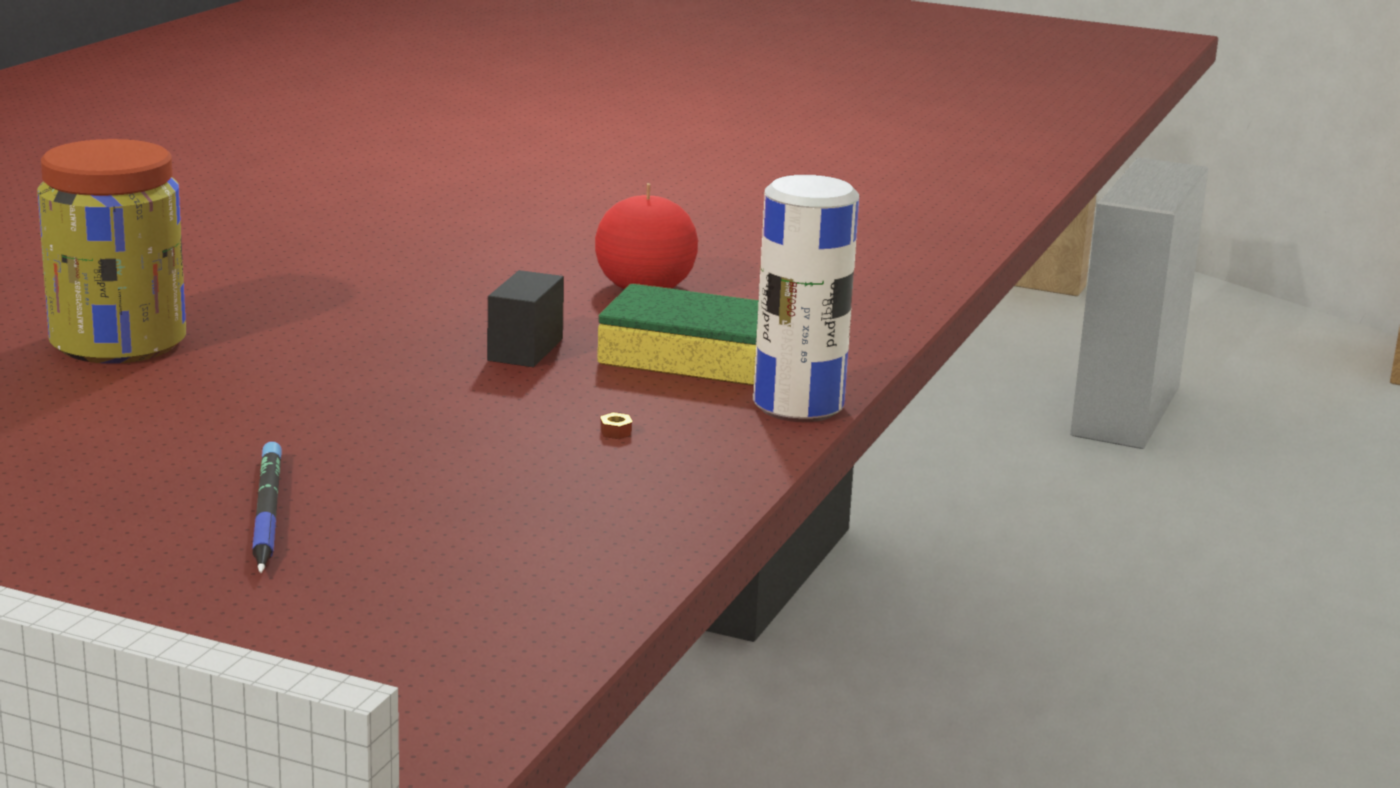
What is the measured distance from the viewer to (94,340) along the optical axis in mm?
1236

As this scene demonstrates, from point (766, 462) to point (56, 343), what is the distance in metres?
0.436

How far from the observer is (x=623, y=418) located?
118.1 centimetres

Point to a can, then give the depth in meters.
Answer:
(805,297), 1.175 meters

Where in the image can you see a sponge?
(680, 334)

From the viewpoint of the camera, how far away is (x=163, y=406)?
3.902ft

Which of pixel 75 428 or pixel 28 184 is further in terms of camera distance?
pixel 28 184

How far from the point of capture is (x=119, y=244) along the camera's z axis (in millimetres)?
1217

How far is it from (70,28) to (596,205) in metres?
0.689

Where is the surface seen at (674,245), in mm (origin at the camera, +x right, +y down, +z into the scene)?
(-17, -97, 1374)

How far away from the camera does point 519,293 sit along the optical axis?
1.267 metres

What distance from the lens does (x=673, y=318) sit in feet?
4.156

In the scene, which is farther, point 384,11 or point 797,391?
point 384,11

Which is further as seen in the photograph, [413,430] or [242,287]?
[242,287]

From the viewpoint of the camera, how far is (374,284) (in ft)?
4.598

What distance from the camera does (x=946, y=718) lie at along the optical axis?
2.720 m

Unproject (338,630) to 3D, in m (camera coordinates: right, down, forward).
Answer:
(-0.164, 0.107, 0.952)

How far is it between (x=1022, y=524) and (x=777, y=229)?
7.178 ft

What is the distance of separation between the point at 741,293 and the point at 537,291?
19.1 centimetres
